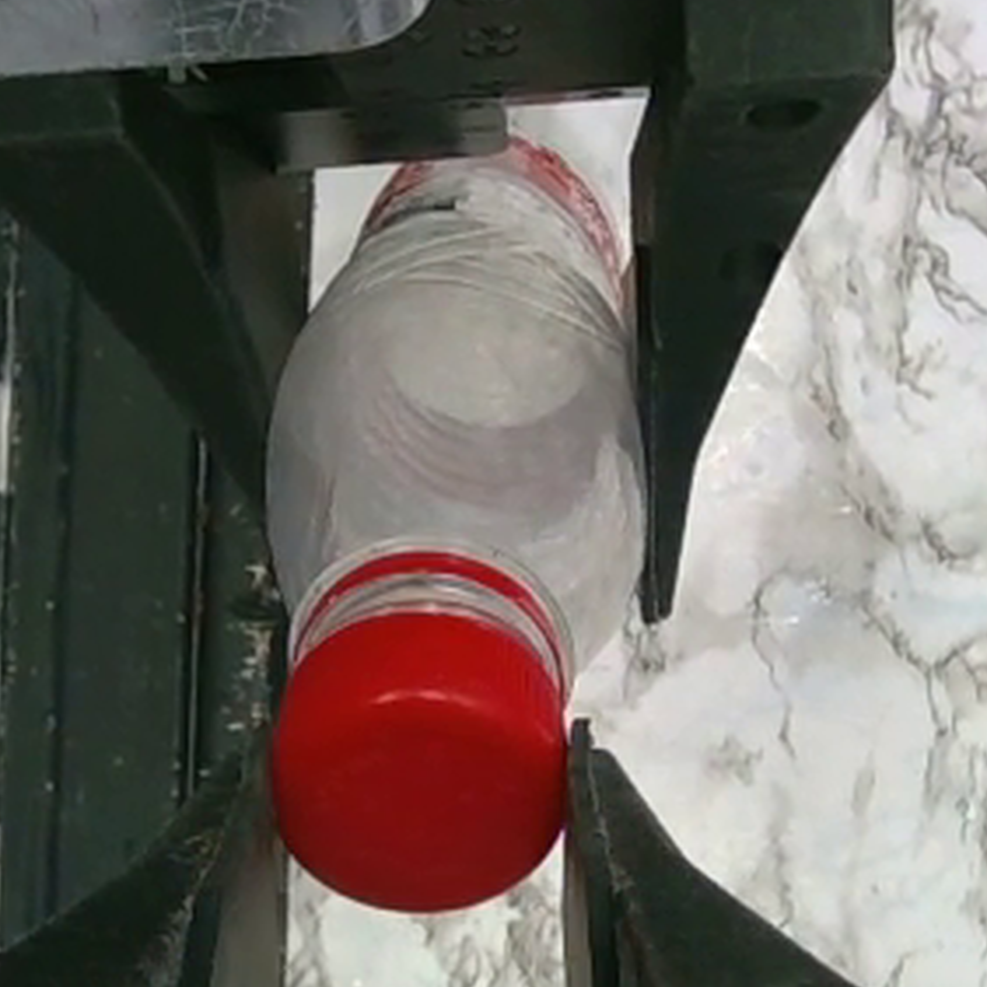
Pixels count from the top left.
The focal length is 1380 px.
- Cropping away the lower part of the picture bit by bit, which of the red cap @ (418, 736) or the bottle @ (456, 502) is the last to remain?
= the bottle
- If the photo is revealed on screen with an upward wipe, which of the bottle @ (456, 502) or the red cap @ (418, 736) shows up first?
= the red cap
